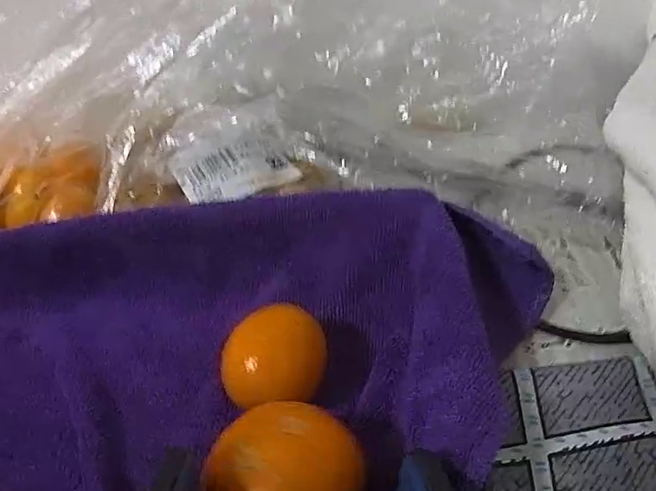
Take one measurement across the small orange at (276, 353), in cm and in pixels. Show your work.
Physical size ≈ 3.2 cm
Edge pixels: (221, 361), (326, 347)
Apparent size = √((326 − 221)² + (361 − 347)²) = 106 px
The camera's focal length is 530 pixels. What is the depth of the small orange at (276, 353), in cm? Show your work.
Depth = focal length × physical size ÷ apparent size = 530 × 3.2 ÷ 106 = 16.0 cm
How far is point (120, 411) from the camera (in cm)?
17.7
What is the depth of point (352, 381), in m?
0.170
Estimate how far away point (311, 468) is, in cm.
11.7
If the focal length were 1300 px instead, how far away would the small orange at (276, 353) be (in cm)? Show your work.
Depth = focal length × physical size ÷ apparent size = 1300 × 3.2 ÷ 106 = 39.2 cm
